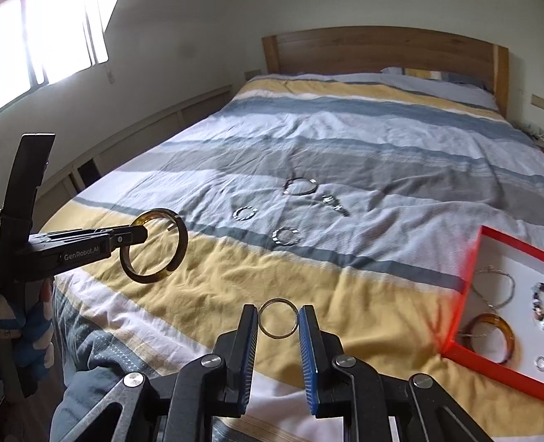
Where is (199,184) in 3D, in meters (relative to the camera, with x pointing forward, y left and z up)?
(0.584, 0.171, 0.089)

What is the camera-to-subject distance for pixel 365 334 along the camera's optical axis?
0.240 meters

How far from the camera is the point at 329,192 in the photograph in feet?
1.558

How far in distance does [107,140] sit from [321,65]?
1.563 metres

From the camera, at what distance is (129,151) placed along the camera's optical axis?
57.64 inches

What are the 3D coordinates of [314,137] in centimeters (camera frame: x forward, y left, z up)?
(74.0, -12.6, 25.6)

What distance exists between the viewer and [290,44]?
164.1cm

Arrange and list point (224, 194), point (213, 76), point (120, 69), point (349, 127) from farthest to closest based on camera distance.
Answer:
point (213, 76) → point (120, 69) → point (349, 127) → point (224, 194)

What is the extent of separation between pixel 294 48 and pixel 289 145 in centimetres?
149.7

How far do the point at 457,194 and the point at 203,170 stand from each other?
0.602 m

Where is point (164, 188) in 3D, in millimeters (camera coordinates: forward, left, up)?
(617, 278, 89)

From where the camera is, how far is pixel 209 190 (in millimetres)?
549

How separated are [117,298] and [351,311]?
33.8cm

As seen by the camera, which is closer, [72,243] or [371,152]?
[72,243]

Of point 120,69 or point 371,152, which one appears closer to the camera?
point 371,152

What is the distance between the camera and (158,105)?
61.84 inches

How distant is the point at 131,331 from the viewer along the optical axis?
271 millimetres

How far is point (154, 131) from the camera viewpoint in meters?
1.599

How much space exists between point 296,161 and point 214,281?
375mm

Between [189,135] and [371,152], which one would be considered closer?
[371,152]

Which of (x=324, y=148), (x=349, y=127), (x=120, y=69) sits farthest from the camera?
(x=120, y=69)

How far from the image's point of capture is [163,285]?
1.131 ft

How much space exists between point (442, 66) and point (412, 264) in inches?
66.89
